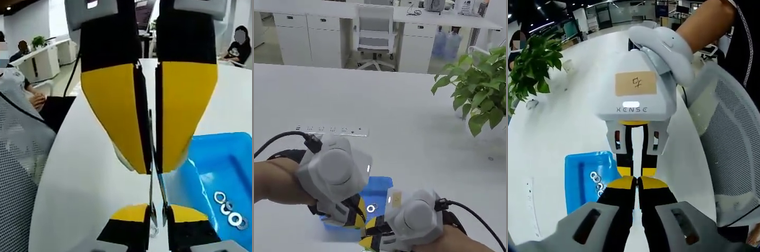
Question: Estimate the camera's range to point (x=249, y=137).
Answer: about 176mm

Question: Find the depth of point (x=92, y=191).
Answer: about 198mm

Question: Is the blue container seen at (x=250, y=166) less than 300mm away from where the picture was taken? Reply YES or NO.
Answer: YES

Question: How far does the camera sit from point (x=149, y=102)?
Answer: about 372mm

Question: More than 300mm between the camera and point (x=60, y=183)? Reply YES or NO.
Answer: NO

Question: Find the depth of point (x=72, y=148).
Answer: about 268mm

